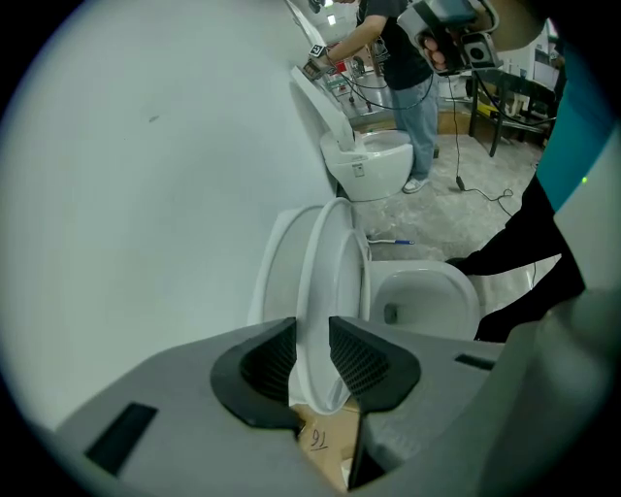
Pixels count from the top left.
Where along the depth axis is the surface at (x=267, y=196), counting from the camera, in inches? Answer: approximately 17.5 in
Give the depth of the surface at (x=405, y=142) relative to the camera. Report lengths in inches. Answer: approximately 29.7 in
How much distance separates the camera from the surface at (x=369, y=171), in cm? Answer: approximately 84.0 cm
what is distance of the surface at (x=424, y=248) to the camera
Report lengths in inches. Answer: approximately 30.7 in
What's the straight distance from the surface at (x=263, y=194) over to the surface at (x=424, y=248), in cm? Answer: approximately 93.9 cm
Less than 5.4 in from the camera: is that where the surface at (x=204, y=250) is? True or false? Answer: false
